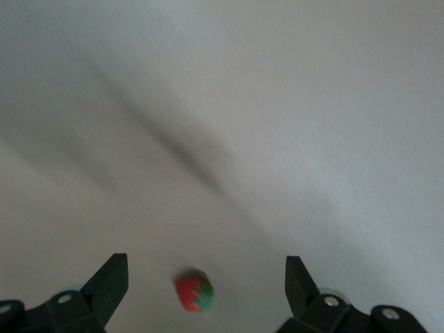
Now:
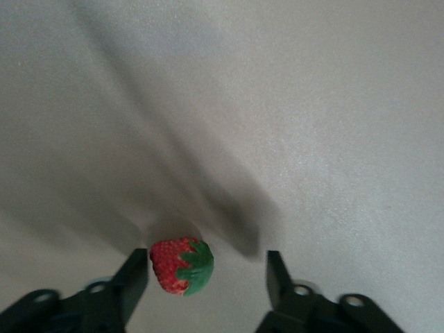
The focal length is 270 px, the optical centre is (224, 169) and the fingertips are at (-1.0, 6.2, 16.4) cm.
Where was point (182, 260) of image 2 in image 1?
[196, 294]
